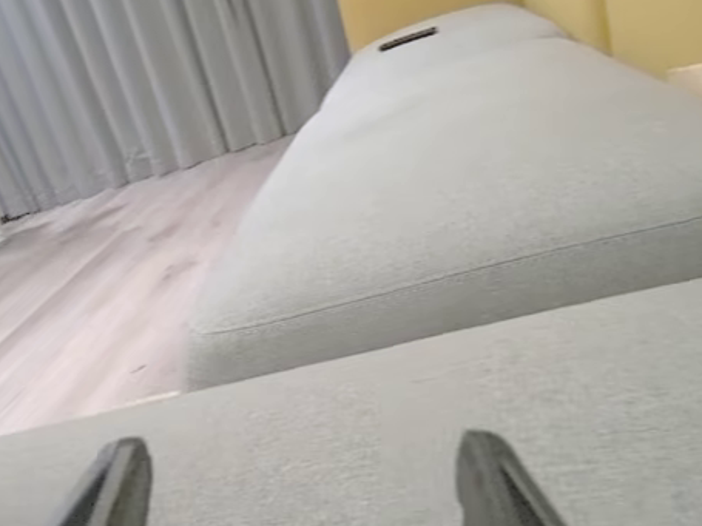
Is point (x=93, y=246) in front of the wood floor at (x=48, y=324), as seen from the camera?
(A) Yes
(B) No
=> B
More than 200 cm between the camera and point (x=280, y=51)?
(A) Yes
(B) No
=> A
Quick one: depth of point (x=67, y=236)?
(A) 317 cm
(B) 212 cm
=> A
